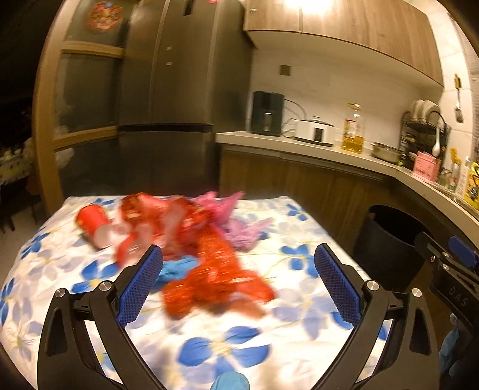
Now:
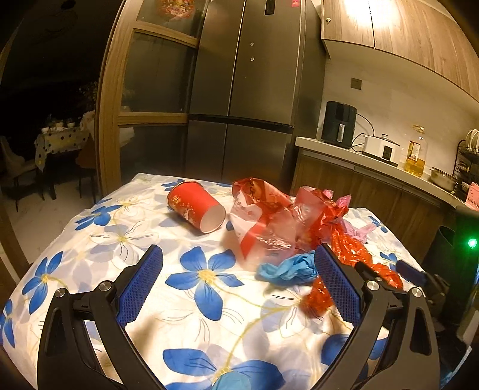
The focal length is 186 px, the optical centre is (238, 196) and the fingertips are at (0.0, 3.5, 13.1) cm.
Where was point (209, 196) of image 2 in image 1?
[102, 215]
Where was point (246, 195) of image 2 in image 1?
[124, 211]
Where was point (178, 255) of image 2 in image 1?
[81, 269]
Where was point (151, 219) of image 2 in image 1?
[67, 241]
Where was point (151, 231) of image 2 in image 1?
[66, 252]
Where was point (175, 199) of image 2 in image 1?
[80, 222]
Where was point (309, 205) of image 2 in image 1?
[174, 213]
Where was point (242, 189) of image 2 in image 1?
[122, 206]
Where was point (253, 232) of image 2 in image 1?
[125, 245]
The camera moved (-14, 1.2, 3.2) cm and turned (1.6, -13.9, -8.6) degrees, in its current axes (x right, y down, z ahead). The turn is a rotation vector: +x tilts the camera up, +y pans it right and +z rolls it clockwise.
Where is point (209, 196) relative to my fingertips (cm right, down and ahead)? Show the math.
In image 1: (102, 215)
Lens distortion: too large to triangulate
Depth by eye ≈ 29.8 cm
Right of the camera = (x - centre x) · depth / focal length = (209 - 238) · 29.8 / 186 = -4.6 cm
Down from the camera = (y - centre y) · depth / focal length = (196 - 196) · 29.8 / 186 = 0.0 cm
From the fingertips = (right, down, depth) - fingertips = (-4.6, 0.0, 29.8) - (0.0, 3.5, 13.1) = (-4.6, -3.5, 16.7) cm
Between the fingers? no
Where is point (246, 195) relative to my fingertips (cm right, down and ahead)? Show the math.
In image 1: (124, 211)
Lens distortion: too large to triangulate
Depth by eye ≈ 27.4 cm
Right of the camera = (x - centre x) · depth / focal length = (246 - 238) · 27.4 / 186 = 1.2 cm
Down from the camera = (y - centre y) · depth / focal length = (195 - 196) · 27.4 / 186 = -0.1 cm
From the fingertips = (right, down, depth) - fingertips = (1.2, -0.1, 27.4) - (0.0, 3.5, 13.1) = (1.2, -3.6, 14.3) cm
Between the fingers? no
